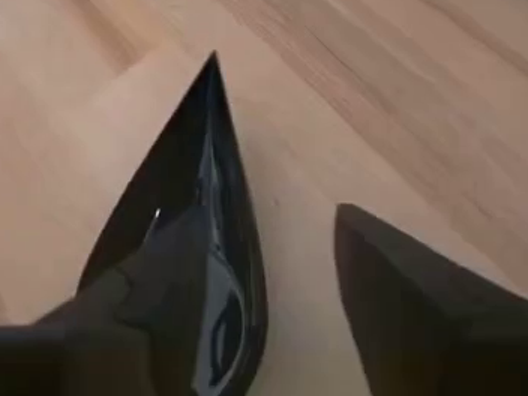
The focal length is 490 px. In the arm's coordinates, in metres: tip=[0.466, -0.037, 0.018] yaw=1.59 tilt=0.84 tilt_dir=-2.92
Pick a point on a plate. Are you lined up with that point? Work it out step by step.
Plate: at (188, 243)
Going straight down, the gripper lands at: (291, 257)
Error right in the image ≈ -0.012 m
Error up in the image ≈ -0.011 m (as if seen from straight overhead; perspective puts the point's pixel above the landing spot)
Image right, in the arm's axes = (cos(yaw), sin(yaw)) = (cos(1.59), sin(1.59)) = (-0.019, 1.000)
Image up, in the arm's axes = (-sin(yaw), cos(yaw)) = (-1.000, -0.019)
Move = error right × image right + error up × image up = -0.012 × (-0.019, 1.000) + (-0.011) × (-1.000, -0.019) = (0.011, -0.012) m
Target = tip + move = (0.466, -0.037) + (0.011, -0.012) = (0.477, -0.049) m
Length of the move = √(0.011² + (-0.012)²) = 0.016 m
Lined up (within 0.02 m)? 0.016 < 0.02, so yes
